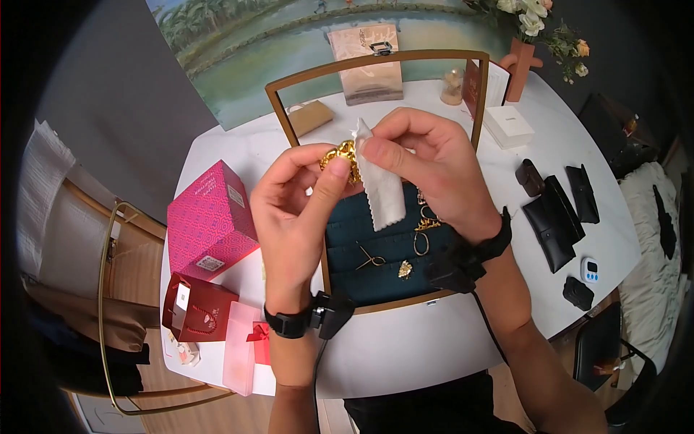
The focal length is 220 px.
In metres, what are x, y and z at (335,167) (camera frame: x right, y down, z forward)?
(-0.016, -0.040, 0.152)

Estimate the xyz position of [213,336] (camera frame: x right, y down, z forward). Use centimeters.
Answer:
(-30.7, 23.8, 35.4)

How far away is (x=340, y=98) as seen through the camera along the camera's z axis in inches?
24.24

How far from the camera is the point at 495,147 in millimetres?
472

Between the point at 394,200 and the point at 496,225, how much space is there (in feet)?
0.314

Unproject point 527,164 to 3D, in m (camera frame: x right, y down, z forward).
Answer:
(0.388, -0.136, 0.386)

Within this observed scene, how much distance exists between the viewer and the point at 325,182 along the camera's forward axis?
0.153 metres

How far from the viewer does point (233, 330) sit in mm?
381

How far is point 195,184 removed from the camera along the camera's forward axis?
0.446 m

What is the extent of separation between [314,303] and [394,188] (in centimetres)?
15.0

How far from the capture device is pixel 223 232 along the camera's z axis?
36.7cm

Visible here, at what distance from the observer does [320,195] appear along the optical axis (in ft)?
0.495

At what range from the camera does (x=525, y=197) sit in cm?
40.8

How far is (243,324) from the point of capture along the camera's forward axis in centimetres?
38.7
